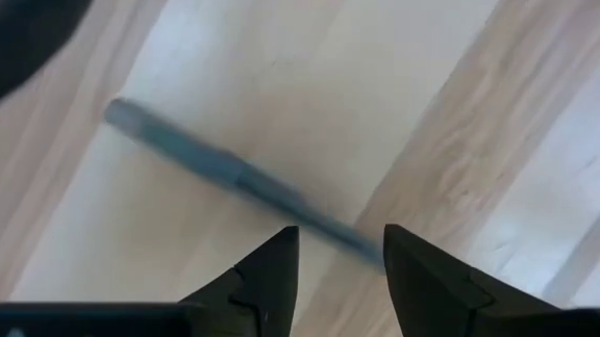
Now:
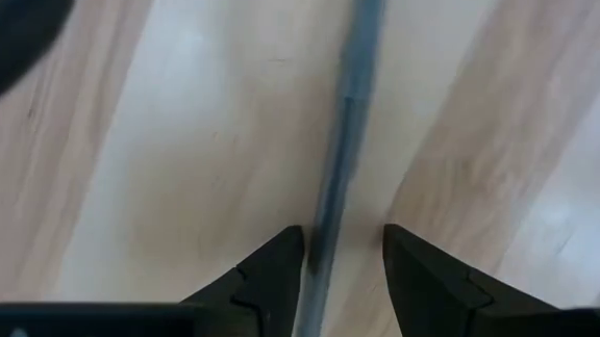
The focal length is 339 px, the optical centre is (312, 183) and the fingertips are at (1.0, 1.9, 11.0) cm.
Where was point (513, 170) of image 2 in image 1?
[473, 188]
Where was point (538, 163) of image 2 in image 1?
[493, 185]
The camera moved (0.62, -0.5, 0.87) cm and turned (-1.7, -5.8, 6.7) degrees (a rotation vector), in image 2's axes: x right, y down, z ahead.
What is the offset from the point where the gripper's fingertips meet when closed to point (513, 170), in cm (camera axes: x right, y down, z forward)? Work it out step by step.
Match in image 1: (473, 188)
Lens distortion: small
Corrected for the turn = (473, 188) rotated by (1.7, 5.8, -6.7) degrees = (516, 156)
Parallax in y = 156 - 170 = -14 px
Pixels from centre = 156 - 183 = -27 px
Depth = (focal length × move down - pixels from centre × move ahead) / parallax = (339 × (-0.5) - (-27) × 0.87) / (-14) = (-169.5 - (-23.49)) / (-14) = -146.01 / (-14) = 10.4 cm
Right of the camera = (x - centre x) × depth / focal length = (513 - 312) × 10.4 / 339 = 6.2 cm
Down from the camera = (y - centre y) × depth / focal length = (170 - 183) × 10.4 / 339 = -0.4 cm
Offset = (right, down, depth) - fingertips = (6.2, -0.4, 10.4) - (1.0, 1.9, 11.0) = (5.2, -2.3, -0.6) cm
Between the fingers? no
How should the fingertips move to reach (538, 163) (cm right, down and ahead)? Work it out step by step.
Match in image 1: (493, 185)
Lens distortion: small
Corrected for the turn = (493, 185) rotated by (1.7, 5.8, -6.7) degrees = (538, 150)
Parallax in y = 150 - 163 = -13 px
Pixels from centre = 150 - 183 = -33 px
Depth = (focal length × move down - pixels from centre × move ahead) / parallax = (339 × (-0.5) - (-33) × 0.87) / (-13) = (-169.5 - (-28.71)) / (-13) = -140.79 / (-13) = 10.8 cm
Right of the camera = (x - centre x) × depth / focal length = (538 - 312) × 10.8 / 339 = 7.2 cm
Down from the camera = (y - centre y) × depth / focal length = (163 - 183) × 10.8 / 339 = -0.6 cm
Offset = (right, down, depth) - fingertips = (7.2, -0.6, 10.8) - (1.0, 1.9, 11.0) = (6.2, -2.5, -0.2) cm
Between the fingers? no
